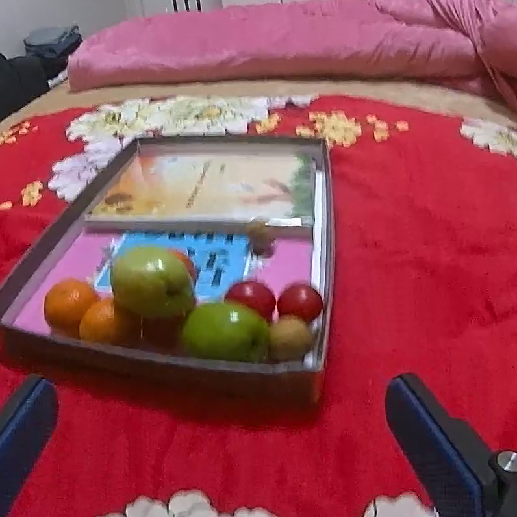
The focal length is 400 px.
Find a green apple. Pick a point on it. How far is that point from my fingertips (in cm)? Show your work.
Where the fingertips would meet: at (227, 372), depth ≈ 12.9 cm
Green apple: at (223, 330), depth ≈ 19.9 cm
Forward = object depth − fingertip depth = 19.9 − 12.9 = 7.0 cm
Right of the fingertips ≈ -0.2 cm
Down from the fingertips ≈ -0.2 cm
Total distance = √(forward² + right² + down²) = √(7.0² + (-0.2)² + (-0.2)²) = 7.0 cm
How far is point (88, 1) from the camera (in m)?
2.416
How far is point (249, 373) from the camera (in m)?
0.194
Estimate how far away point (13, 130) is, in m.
0.637
